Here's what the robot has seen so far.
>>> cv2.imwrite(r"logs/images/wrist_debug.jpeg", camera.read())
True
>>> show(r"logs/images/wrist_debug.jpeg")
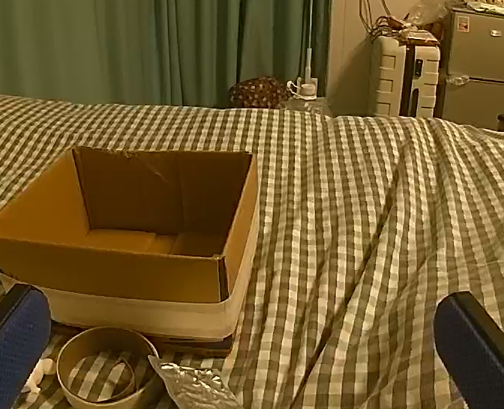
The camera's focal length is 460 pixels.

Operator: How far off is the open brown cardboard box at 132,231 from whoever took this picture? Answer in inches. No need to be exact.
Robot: 20
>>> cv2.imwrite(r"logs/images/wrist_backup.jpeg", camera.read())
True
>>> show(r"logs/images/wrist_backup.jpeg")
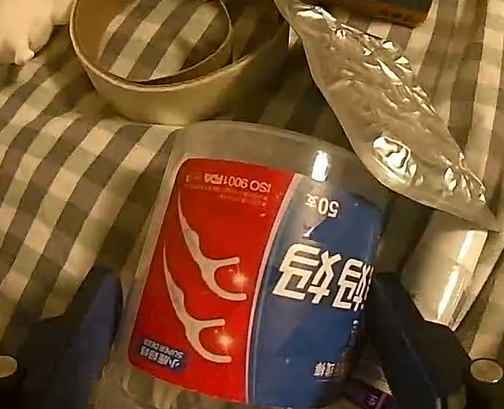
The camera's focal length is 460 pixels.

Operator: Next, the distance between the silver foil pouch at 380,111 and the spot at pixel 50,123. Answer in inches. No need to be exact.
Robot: 5
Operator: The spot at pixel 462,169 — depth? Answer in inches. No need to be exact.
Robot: 5
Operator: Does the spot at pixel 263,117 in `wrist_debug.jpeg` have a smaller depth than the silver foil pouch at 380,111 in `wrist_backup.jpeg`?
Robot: No.
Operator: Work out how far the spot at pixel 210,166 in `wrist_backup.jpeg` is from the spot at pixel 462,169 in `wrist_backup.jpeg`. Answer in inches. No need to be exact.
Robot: 3
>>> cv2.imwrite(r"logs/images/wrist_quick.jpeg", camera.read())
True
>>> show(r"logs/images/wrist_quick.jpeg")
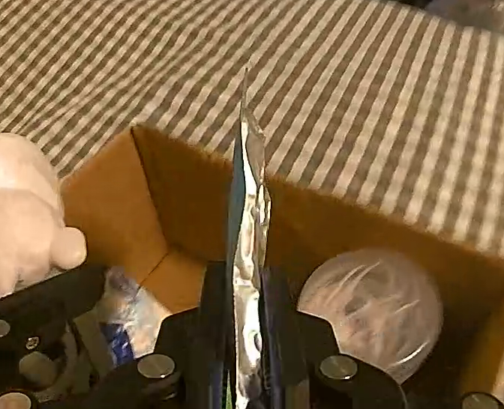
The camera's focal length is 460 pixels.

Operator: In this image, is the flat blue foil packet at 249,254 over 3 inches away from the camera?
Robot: Yes.
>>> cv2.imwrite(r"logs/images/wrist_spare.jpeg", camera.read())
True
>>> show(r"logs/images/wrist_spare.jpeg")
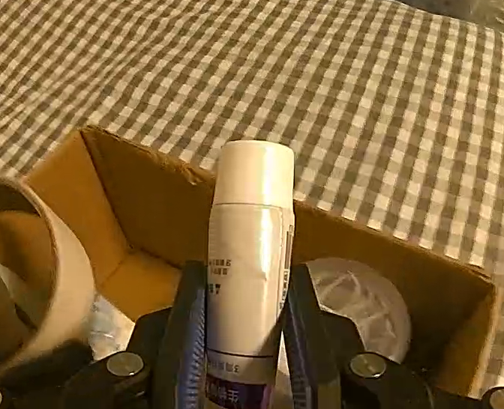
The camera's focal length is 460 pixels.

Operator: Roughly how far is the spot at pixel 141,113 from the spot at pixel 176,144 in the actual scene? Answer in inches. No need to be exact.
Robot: 2
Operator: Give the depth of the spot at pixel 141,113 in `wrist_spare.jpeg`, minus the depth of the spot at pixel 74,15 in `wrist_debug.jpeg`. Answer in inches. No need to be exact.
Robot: -43
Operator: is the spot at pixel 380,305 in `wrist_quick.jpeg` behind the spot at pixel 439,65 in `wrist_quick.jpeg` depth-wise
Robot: No.
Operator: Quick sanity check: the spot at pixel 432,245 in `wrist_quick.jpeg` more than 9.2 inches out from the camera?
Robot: No.
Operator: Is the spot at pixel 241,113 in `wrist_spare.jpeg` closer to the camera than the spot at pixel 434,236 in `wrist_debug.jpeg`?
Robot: Yes.
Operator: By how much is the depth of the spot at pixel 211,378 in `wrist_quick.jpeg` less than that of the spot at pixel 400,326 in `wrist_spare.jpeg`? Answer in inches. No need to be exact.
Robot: 3
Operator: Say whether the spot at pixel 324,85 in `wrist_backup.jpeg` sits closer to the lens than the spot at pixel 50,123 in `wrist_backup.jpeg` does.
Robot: Yes.
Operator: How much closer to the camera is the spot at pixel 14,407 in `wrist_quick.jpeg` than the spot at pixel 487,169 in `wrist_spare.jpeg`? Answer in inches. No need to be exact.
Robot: 9
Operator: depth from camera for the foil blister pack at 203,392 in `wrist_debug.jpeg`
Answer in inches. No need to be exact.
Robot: 12
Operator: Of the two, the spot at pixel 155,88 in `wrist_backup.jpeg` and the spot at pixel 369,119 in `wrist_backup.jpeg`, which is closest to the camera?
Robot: spot at pixel 369,119 in `wrist_backup.jpeg`
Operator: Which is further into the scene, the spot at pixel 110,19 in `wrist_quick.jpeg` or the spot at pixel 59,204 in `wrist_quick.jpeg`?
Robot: spot at pixel 110,19 in `wrist_quick.jpeg`
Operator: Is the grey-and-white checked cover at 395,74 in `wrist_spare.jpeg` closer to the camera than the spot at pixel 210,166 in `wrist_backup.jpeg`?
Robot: No.
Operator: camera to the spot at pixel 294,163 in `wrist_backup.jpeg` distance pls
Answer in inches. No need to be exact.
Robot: 4
